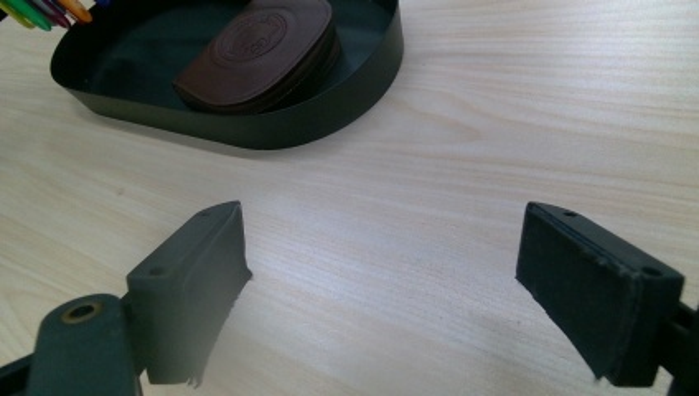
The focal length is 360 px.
### So how far away from us is pixel x=347, y=111 in this picture? Roughly is fine.
203 millimetres

### Estimate how far the pouch seen at x=259, y=50 lies from the tray seen at x=330, y=124 in the physical scene. Roughly is fine.
68 millimetres

### Please tell me the depth of the tray seen at x=330, y=124 as seen from the camera. Roughly is fine.
204 millimetres

### How far does pixel x=28, y=174 lie from the point of view of this shot? Roughly is fine.
267 millimetres

### Report the depth value at the pouch seen at x=259, y=50. Roughly is fine.
220 millimetres

### pixel x=497, y=306 or pixel x=440, y=114 nearer to camera
Pixel x=497, y=306

